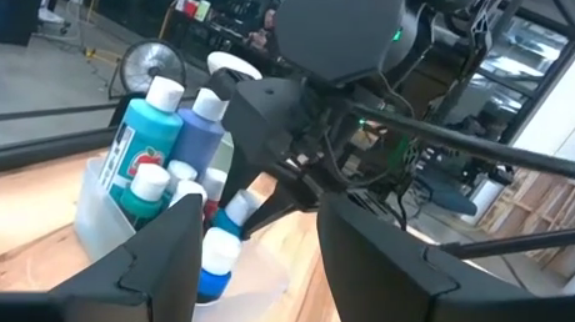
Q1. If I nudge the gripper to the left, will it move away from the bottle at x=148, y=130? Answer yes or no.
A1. No.

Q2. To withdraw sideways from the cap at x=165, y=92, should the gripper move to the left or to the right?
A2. Right.

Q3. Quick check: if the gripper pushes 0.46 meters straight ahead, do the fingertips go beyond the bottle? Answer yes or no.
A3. Yes.

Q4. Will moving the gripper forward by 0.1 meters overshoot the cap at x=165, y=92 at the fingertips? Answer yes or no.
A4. No.

